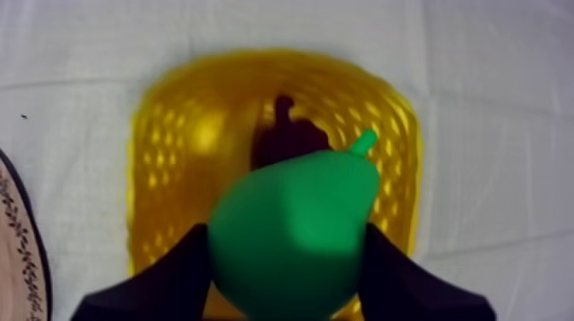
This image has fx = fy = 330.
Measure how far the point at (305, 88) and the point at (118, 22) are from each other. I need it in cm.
Estimated: 18.8 cm.
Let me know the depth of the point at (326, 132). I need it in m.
I'd say 0.269 m.
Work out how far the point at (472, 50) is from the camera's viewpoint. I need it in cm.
It's about 33.0 cm away.
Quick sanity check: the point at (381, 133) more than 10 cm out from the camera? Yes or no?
yes
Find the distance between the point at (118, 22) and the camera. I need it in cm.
About 25.7 cm.
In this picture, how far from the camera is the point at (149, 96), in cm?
Somewhere near 16.9 cm.
